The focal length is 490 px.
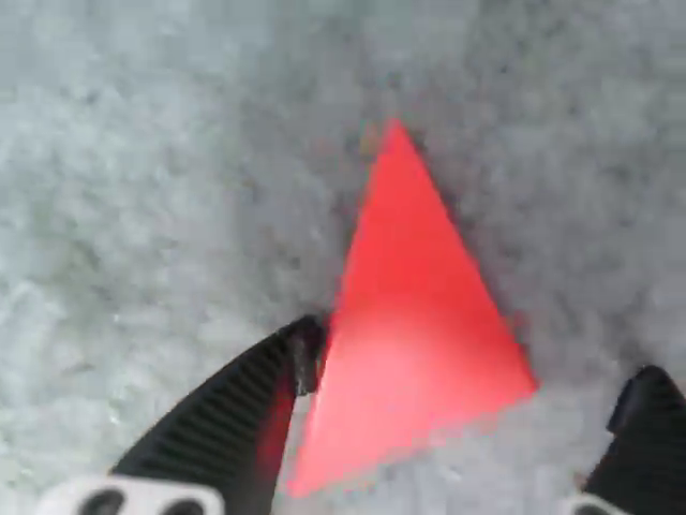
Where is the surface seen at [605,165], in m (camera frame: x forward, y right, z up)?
(0.094, 0.051, 0.017)

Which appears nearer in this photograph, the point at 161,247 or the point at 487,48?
the point at 487,48

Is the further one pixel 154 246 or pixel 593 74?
pixel 154 246

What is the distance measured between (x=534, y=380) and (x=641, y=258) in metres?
0.035

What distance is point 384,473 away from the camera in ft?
0.424

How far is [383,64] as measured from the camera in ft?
0.310

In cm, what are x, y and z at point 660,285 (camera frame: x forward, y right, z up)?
(10.0, 6.6, -0.7)

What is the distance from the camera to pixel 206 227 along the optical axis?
0.113 meters

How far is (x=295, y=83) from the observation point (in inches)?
3.87

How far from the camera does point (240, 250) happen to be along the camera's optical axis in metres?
0.113

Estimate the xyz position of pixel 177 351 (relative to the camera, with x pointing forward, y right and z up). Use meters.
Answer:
(0.125, -0.041, -0.025)

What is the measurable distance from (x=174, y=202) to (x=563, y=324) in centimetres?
9.1

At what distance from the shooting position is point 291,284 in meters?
0.114

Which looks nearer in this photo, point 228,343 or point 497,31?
point 497,31

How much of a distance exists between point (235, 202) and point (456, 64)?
5.4 cm

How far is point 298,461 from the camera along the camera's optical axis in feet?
0.430

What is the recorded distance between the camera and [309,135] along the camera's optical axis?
0.333 ft

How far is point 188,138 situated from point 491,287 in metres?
0.073

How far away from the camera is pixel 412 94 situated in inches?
3.76

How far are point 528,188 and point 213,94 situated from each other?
2.65 inches

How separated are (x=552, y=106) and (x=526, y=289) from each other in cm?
3.8
